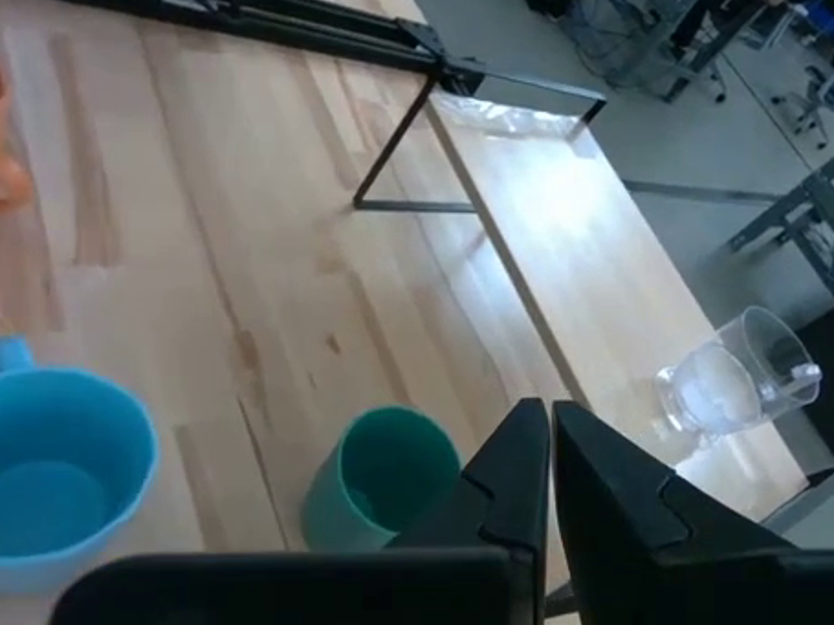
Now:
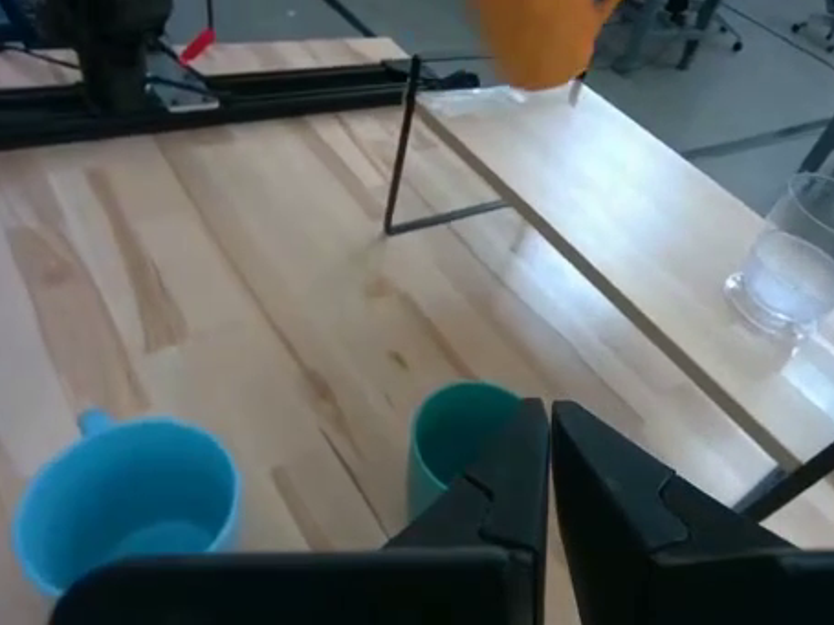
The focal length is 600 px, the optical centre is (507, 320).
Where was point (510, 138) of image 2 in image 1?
[502, 162]
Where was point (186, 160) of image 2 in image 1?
[164, 59]
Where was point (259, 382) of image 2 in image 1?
[186, 329]
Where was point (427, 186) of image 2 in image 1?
[407, 169]
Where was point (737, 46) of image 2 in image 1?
[721, 98]
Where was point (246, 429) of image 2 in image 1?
[161, 377]
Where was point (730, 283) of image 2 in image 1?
[662, 374]
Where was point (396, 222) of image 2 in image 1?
[367, 198]
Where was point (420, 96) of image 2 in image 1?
[434, 95]
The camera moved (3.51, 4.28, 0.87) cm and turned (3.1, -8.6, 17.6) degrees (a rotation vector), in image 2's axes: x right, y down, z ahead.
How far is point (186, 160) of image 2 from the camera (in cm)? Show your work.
In image 1: (164, 59)
Lens distortion: small
With the camera's turn undone = (164, 59) rotated by (-3.1, 8.6, -17.6) degrees = (227, 206)
Shift in y = 206 - 160 = 46 px
Pixels from centre = 206 - 320 = -114 px
Depth = (focal length × move down - pixels from centre × move ahead) / shift = (600 × 4.28 - (-114) × 0.87) / 46 = (2568 - (-99.18)) / 46 = 2667.18 / 46 = 58.0 cm
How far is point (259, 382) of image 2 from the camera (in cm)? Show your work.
In image 1: (186, 329)
Lens distortion: small
With the camera's turn undone = (186, 329) rotated by (-3.1, 8.6, -17.6) degrees = (312, 438)
Shift in y = 438 - 382 = 56 px
Pixels from centre = 438 - 320 = 118 px
Depth = (focal length × move down - pixels from centre × move ahead) / shift = (600 × 4.28 - 118 × 0.87) / 56 = (2568 - 102.66) / 56 = 2465.34 / 56 = 44.0 cm
